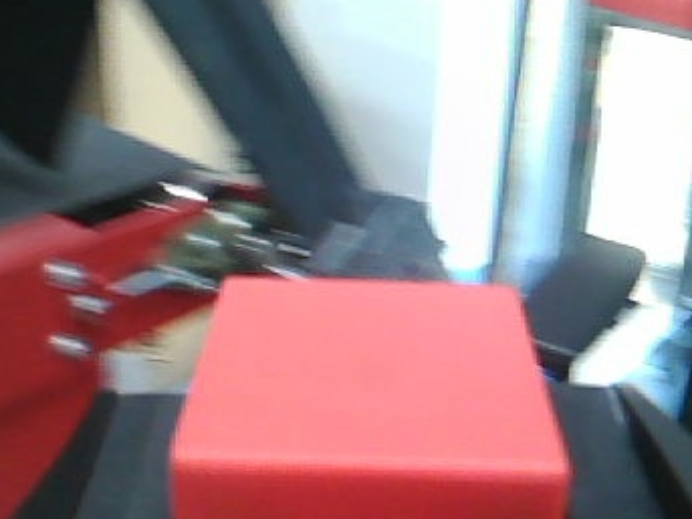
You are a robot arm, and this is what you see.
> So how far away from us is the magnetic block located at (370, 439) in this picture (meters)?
Close to 0.082 meters.
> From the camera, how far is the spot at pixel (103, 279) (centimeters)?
69.4 centimeters from the camera.
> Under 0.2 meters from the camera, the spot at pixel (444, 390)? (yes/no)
Yes.
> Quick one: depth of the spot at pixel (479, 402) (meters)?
Around 0.087 meters.
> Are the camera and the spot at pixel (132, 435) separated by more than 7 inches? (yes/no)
No.
